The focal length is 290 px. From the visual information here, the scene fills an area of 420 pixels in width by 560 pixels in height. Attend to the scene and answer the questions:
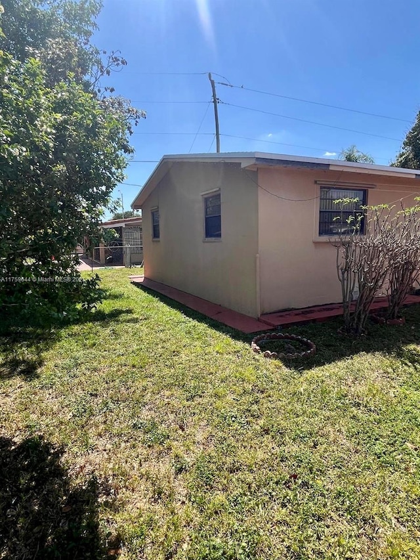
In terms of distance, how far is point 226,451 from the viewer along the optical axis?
2.45 meters

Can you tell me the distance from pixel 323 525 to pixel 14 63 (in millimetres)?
3541

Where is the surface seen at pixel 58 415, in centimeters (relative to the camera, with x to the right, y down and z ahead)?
(-158, 140, 306)

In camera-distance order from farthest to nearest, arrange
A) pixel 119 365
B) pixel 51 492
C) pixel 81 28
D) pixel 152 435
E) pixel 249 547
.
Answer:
1. pixel 81 28
2. pixel 119 365
3. pixel 152 435
4. pixel 51 492
5. pixel 249 547

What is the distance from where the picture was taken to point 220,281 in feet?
24.5

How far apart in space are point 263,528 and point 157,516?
2.21ft

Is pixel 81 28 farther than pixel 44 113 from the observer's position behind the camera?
Yes

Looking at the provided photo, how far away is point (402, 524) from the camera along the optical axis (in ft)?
5.91

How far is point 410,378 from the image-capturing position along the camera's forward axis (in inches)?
142

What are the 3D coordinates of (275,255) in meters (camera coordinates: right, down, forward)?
(1.36, -0.52, 6.10)

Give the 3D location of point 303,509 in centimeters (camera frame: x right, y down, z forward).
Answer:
(61, 149, 191)

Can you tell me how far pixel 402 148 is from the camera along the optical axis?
1889cm

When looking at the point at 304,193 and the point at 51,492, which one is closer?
the point at 51,492

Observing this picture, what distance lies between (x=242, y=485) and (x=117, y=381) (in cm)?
215

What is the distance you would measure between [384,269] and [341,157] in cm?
2145

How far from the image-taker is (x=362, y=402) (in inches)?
122

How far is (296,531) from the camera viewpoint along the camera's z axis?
1.78 m

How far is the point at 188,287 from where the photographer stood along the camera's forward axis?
9.50 meters

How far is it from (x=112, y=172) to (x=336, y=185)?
5752 millimetres

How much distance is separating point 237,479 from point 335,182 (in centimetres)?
632

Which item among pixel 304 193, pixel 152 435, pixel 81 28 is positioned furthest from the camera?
pixel 81 28

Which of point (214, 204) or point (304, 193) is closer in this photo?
point (304, 193)

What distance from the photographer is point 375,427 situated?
8.87 feet
